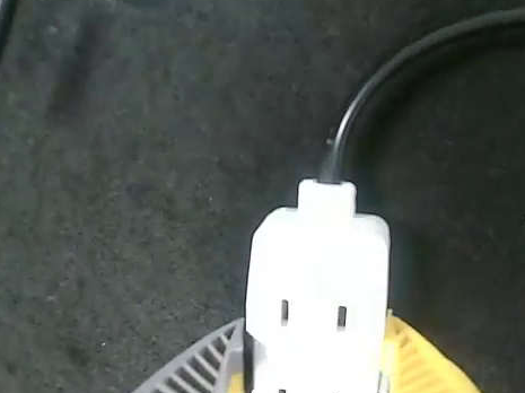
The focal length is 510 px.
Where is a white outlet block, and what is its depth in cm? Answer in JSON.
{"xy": [320, 298], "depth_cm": 10.7}
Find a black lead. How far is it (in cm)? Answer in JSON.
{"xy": [382, 75], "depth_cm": 10.9}
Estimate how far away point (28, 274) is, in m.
0.132
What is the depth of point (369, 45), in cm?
11.0
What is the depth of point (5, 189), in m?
0.126
